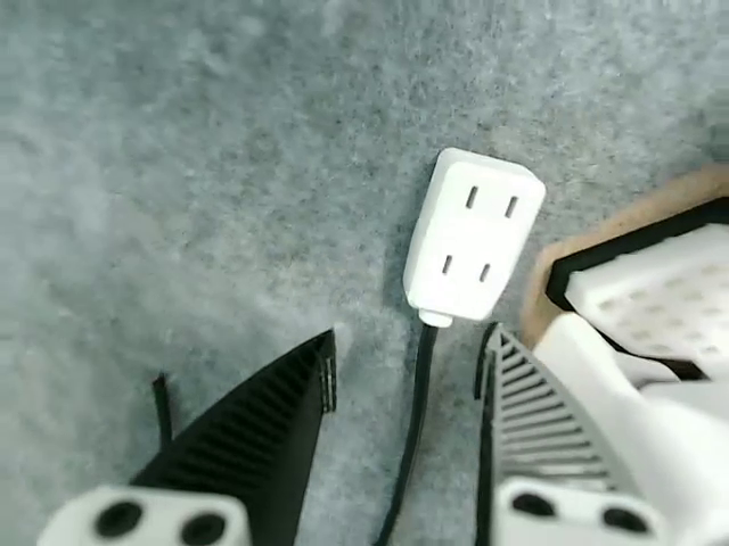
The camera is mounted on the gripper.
Between the point at (414, 346) and the wood-coloured board at pixel (606, 230), what's the distance? A rough figure will do. Best guess: 8 cm.
Which is the closer of the two, the point at (130, 254) or the point at (493, 36)? That's the point at (493, 36).
The point at (279, 366) or the point at (48, 30), which one's closer? The point at (279, 366), by the look of it.
Range to the point at (527, 257)? A rough figure will do. The camera is 17 cm from the point at (527, 257).
At what distance from the camera does the wood-coloured board at pixel (606, 230) appear? A rough figure will do. It's roughly 17 cm from the lens.
Estimate the camera's range to the white outlet block at pixel (473, 236). A rough figure will do. Estimated at 15 cm.
Please report the distance between the lens and the point at (414, 346). A rough figure will do. Roughly 19 cm from the viewpoint.
What's the distance from my viewpoint to the point at (56, 249)? A rough figure will do. Around 17 cm.
